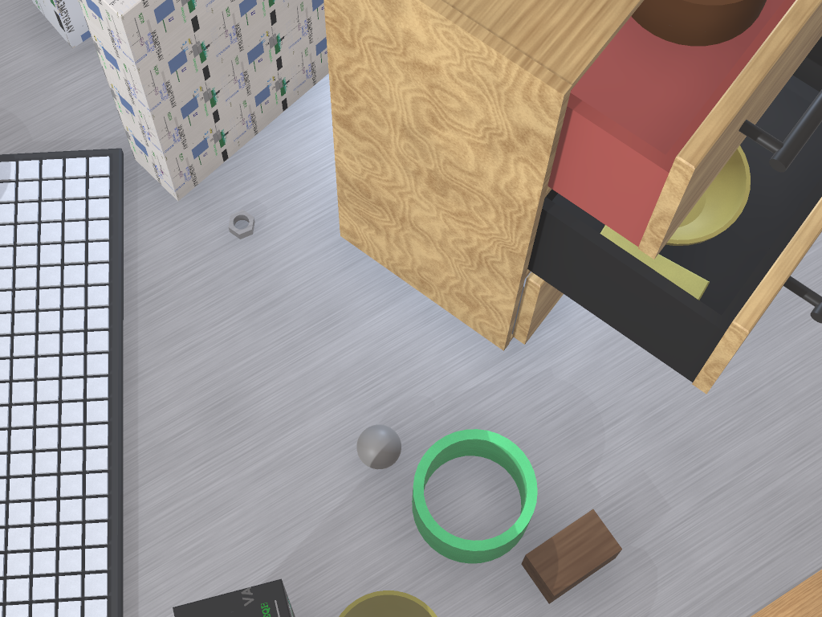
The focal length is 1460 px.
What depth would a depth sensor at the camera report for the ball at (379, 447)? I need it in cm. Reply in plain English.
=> Estimated at 109.6cm.
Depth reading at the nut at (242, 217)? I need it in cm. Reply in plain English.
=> Approximately 119.2cm.
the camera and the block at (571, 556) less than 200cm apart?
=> yes
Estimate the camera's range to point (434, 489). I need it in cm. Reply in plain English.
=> About 112.0cm.
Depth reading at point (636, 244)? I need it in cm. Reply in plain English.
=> About 88.9cm.
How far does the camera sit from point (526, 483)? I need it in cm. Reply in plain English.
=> Roughly 107.4cm.
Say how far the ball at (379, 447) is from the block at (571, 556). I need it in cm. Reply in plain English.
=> Estimated: 16.3cm.
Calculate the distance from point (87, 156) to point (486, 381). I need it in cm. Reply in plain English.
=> Roughly 37.6cm in a straight line.
